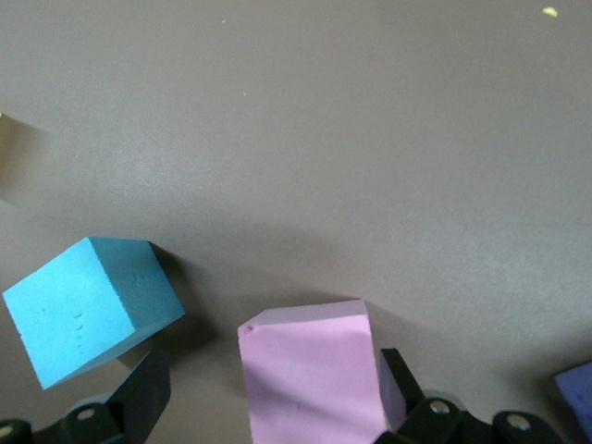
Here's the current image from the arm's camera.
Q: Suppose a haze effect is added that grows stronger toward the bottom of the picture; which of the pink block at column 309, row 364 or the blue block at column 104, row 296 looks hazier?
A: the pink block
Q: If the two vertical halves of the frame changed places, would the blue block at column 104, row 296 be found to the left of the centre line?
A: no
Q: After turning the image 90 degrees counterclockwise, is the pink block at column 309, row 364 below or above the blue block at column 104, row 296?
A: above
